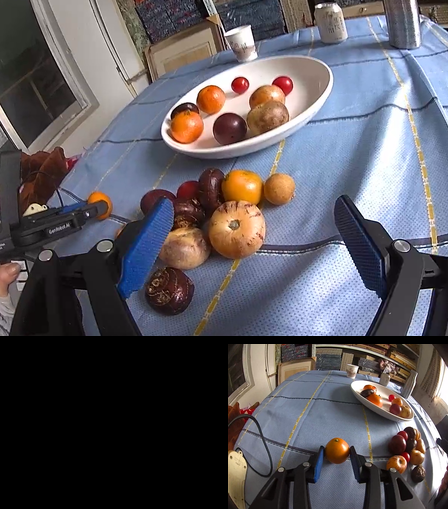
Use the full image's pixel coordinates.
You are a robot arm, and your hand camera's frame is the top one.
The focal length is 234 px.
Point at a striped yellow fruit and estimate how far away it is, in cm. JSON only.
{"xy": [237, 234], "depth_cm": 15.7}
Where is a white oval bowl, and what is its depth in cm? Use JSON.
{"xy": [314, 105], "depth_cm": 23.6}
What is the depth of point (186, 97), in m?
0.398
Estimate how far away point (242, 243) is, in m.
0.153
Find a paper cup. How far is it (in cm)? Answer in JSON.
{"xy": [242, 42], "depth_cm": 54.0}
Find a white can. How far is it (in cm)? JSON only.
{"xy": [330, 23], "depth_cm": 44.8}
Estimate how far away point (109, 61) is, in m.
1.319
